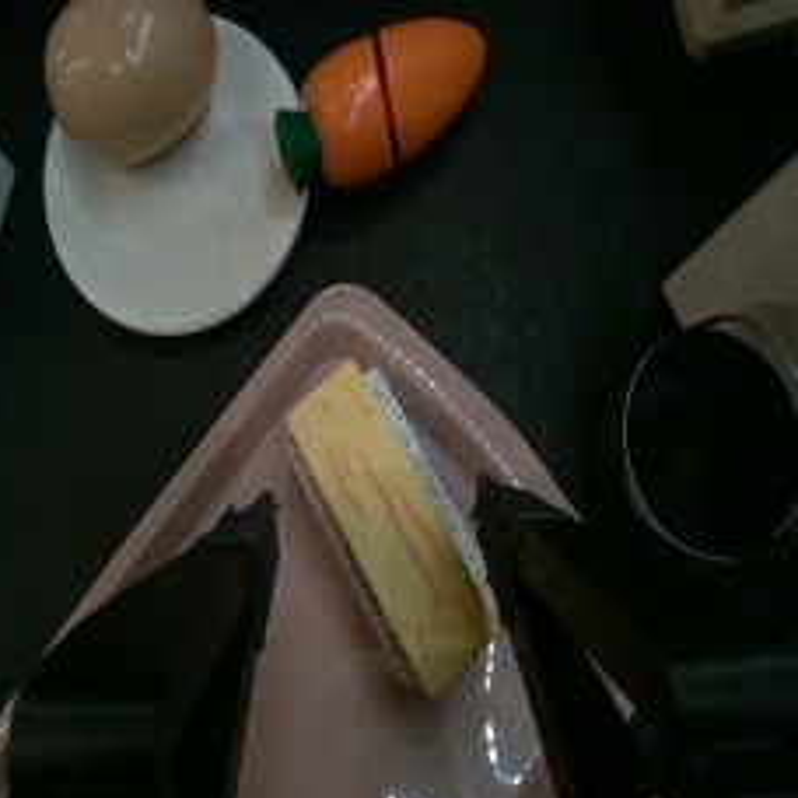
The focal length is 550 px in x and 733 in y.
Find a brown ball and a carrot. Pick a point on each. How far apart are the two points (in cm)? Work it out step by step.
Brown ball: pixel (127, 71), depth ≈ 17.9 cm
Carrot: pixel (390, 89), depth ≈ 19.1 cm
Difference across the image ≈ 8.7 cm
Depth difference = 19.1 − 17.9 = 1.2 cm
Total distance = √(difference across the image² + depth difference²) = √(8.7² + 1.2²) = 8.8 cm
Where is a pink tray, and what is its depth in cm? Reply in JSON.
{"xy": [309, 757], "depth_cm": 18.6}
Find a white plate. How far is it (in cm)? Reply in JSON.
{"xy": [162, 229], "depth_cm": 20.9}
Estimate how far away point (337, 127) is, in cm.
19.1
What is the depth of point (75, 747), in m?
0.07
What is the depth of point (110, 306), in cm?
20.0
